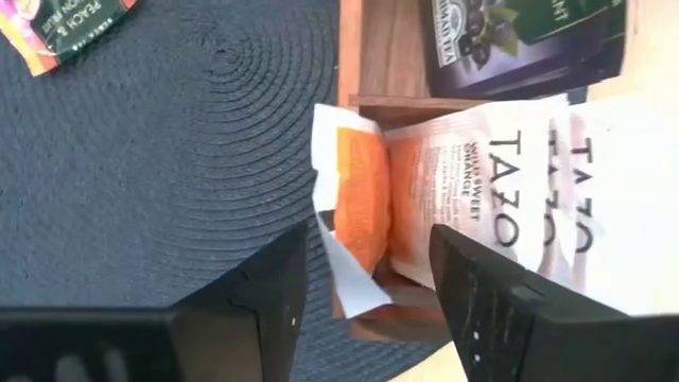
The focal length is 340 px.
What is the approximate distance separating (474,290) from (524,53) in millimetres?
92

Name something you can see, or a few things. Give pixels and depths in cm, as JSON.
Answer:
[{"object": "white sachets", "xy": [479, 202], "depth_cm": 10.9}, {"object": "mat", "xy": [159, 191], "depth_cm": 17.3}, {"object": "black sachets", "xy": [521, 42], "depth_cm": 12.3}]

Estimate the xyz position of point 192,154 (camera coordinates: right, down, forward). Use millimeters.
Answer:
(-75, -18, 174)

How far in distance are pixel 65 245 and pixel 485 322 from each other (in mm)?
193

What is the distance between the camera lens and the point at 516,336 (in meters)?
0.06

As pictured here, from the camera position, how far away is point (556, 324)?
5.4cm

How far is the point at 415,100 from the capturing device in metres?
0.13

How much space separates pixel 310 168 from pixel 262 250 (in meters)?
0.10

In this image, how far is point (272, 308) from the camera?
0.233 ft

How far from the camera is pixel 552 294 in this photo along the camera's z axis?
0.07 m

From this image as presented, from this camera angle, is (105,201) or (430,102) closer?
(430,102)

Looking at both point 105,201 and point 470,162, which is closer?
point 470,162

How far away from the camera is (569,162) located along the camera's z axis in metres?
0.10

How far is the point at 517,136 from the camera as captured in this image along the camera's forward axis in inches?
4.09

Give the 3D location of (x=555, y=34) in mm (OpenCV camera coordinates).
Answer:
(71, -51, 113)

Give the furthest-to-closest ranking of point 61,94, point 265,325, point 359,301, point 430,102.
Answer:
point 61,94
point 430,102
point 359,301
point 265,325

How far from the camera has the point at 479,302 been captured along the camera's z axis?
0.08 meters

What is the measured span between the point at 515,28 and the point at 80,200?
0.684 feet
